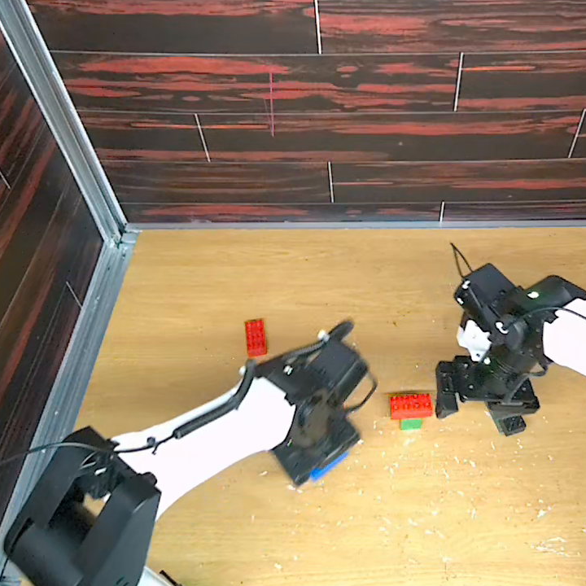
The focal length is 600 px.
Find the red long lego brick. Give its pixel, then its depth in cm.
(408, 405), 90.6 cm
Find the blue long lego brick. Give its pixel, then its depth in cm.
(317, 473), 85.1 cm
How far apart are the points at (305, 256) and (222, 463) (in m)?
0.67
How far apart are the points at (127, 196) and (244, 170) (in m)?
0.26
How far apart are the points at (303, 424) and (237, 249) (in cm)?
63.2
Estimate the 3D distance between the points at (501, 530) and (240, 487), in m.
0.39
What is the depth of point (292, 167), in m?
1.13
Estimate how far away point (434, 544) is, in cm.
84.3
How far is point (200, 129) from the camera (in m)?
1.06
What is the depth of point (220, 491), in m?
0.89
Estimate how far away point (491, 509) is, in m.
0.87
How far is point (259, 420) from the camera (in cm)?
61.1
